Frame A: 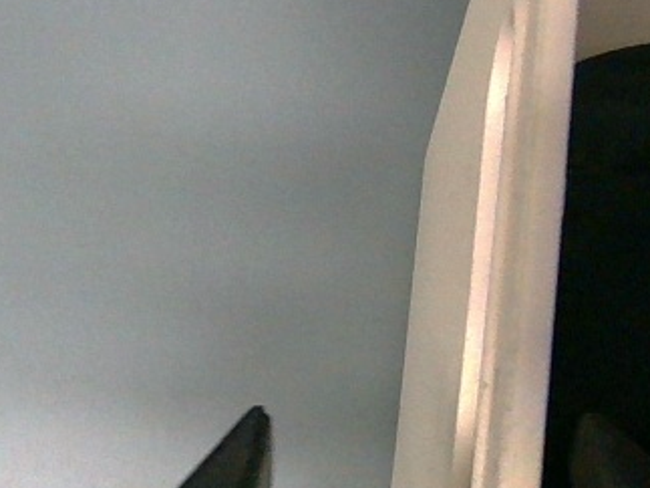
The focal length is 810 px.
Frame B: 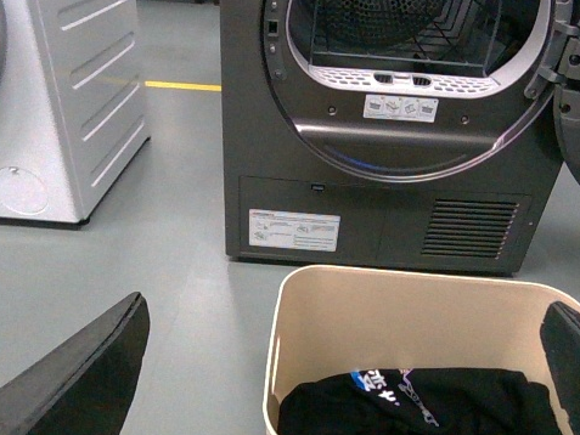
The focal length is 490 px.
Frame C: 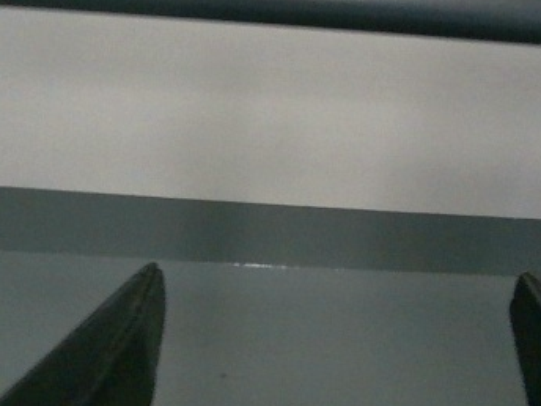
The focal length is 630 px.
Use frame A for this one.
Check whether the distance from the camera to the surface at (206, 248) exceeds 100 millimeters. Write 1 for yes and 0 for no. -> 1
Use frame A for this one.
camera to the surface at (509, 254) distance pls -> 75 millimeters
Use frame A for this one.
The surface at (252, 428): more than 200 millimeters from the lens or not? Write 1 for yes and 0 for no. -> 0
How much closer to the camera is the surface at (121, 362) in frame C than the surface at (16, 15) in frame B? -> 771 millimeters
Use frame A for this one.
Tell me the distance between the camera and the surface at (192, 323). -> 286 millimeters
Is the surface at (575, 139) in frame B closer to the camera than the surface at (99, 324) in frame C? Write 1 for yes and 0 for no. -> 0
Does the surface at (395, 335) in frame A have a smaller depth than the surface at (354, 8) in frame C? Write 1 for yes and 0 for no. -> 0
